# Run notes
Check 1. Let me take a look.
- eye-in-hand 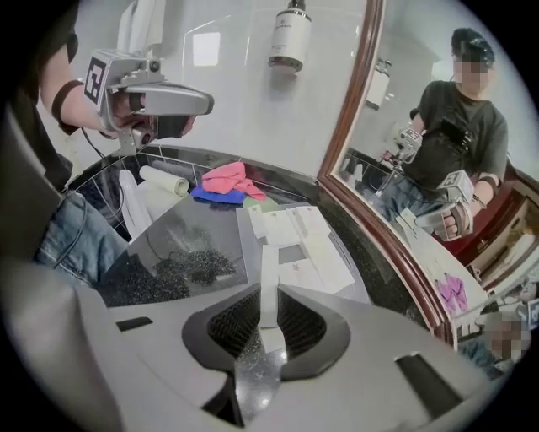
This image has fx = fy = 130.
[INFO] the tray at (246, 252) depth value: 20 cm
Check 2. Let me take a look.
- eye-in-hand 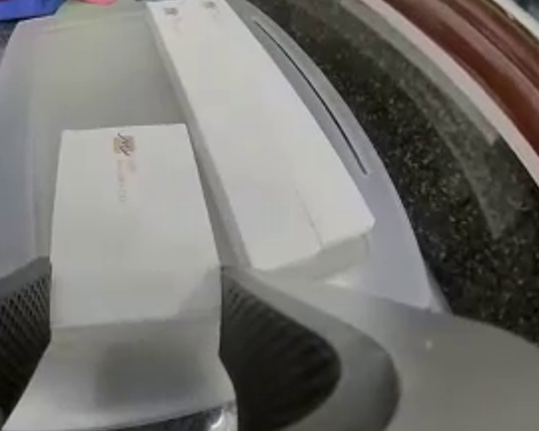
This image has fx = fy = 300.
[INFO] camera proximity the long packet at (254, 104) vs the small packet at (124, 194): the small packet
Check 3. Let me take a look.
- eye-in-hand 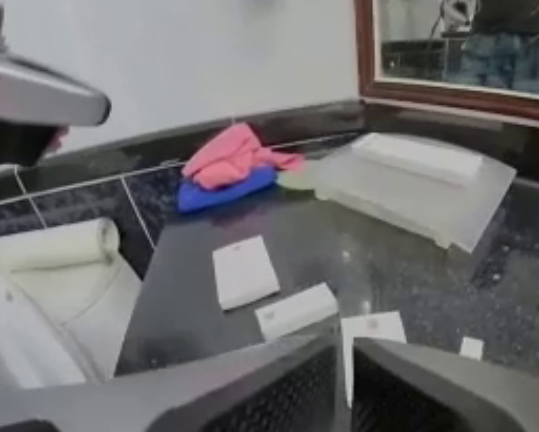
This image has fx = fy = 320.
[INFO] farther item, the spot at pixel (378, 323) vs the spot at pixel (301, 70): the spot at pixel (301, 70)
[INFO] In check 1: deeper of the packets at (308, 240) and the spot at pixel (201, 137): the spot at pixel (201, 137)
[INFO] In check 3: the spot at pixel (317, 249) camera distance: 37 cm
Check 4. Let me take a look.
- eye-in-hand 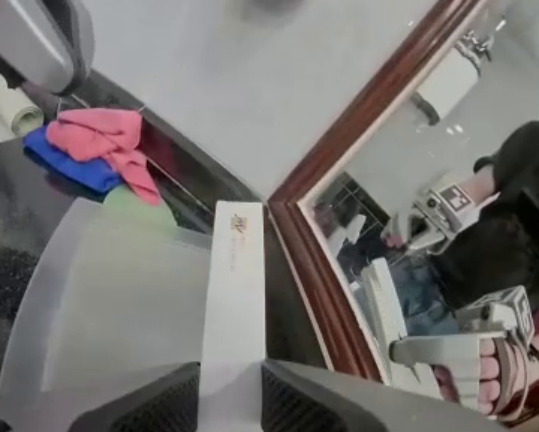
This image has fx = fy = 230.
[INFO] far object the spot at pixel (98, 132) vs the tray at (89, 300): the spot at pixel (98, 132)
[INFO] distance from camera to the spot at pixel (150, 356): 13 cm
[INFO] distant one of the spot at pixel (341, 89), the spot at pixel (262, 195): the spot at pixel (262, 195)
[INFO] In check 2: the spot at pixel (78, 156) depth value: 11 cm
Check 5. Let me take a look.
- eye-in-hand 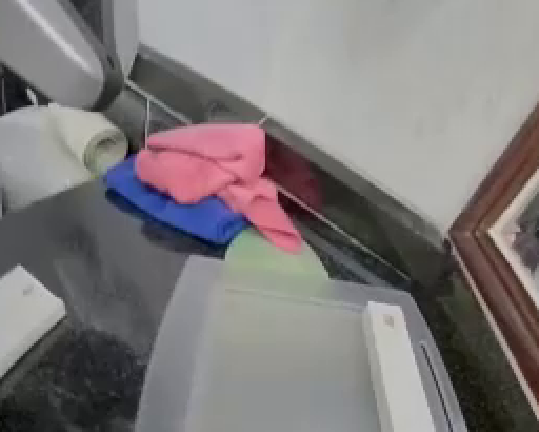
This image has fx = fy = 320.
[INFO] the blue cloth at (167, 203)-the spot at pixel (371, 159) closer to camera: the spot at pixel (371, 159)
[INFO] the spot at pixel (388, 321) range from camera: 21 cm
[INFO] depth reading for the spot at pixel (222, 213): 33 cm
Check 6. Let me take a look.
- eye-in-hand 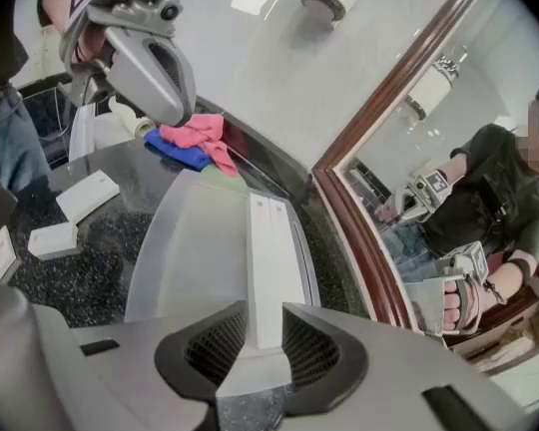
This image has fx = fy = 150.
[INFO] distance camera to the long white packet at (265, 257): 16 cm
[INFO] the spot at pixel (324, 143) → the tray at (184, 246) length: 25 cm
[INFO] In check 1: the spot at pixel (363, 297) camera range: 17 cm
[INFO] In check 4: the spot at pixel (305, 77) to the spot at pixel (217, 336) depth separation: 12 cm
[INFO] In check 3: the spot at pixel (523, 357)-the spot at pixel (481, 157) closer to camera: the spot at pixel (523, 357)
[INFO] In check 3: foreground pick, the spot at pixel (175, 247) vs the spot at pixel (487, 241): the spot at pixel (487, 241)
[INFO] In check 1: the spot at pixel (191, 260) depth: 22 cm
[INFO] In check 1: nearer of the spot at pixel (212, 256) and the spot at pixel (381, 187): the spot at pixel (381, 187)
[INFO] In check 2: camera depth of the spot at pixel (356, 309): 9 cm
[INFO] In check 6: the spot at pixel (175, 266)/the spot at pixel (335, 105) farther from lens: the spot at pixel (335, 105)
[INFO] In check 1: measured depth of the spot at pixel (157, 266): 19 cm
